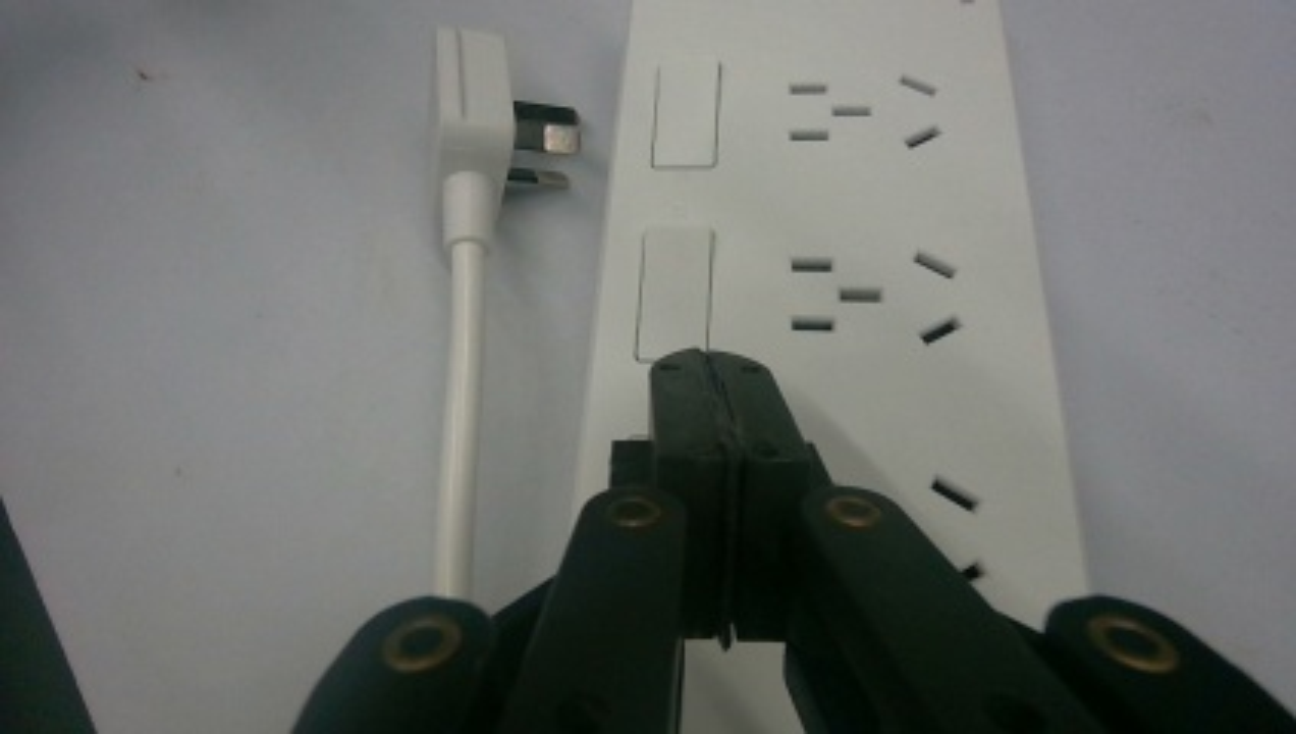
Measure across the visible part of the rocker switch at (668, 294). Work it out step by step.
Physical span ≈ 1.4 cm
Edge pixels: (641, 293), (711, 298)
Span in pixels = √((711 − 641)² + (298 − 293)²) = 70 px
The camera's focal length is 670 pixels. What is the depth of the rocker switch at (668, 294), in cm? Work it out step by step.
Depth = focal length × physical span ÷ span in pixels = 670 × 1.4 ÷ 70 = 13.4 cm
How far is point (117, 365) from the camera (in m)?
0.167
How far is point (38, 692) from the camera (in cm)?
14.1
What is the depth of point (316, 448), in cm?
15.4
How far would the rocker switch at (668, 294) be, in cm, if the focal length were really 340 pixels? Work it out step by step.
Depth = focal length × physical span ÷ span in pixels = 340 × 1.4 ÷ 70 = 6.8 cm
